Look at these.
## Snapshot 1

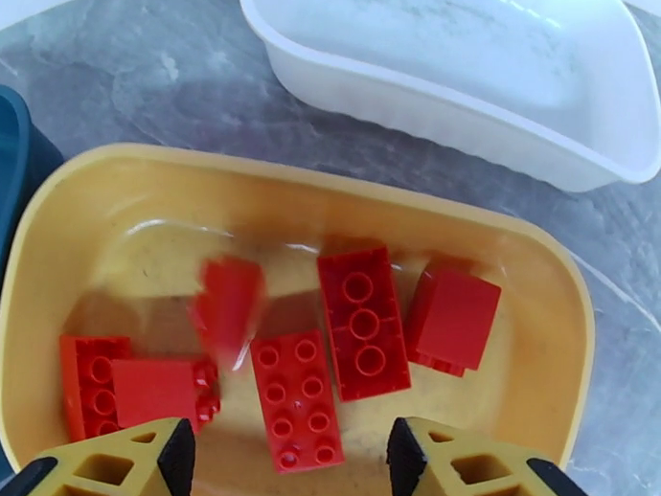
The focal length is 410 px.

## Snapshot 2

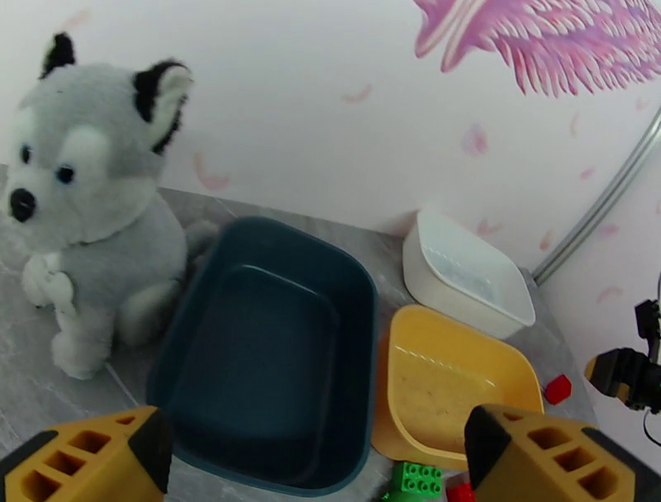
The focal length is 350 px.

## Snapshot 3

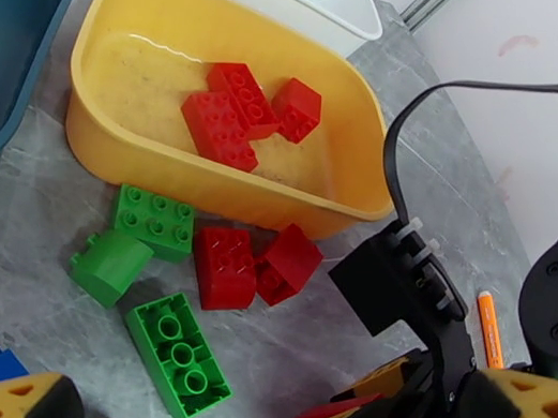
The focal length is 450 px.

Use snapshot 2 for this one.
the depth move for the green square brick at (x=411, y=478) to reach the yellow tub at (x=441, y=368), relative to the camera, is farther
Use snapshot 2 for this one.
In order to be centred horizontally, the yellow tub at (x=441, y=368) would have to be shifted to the left.
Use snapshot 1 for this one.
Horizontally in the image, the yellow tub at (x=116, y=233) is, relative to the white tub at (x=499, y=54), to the left.
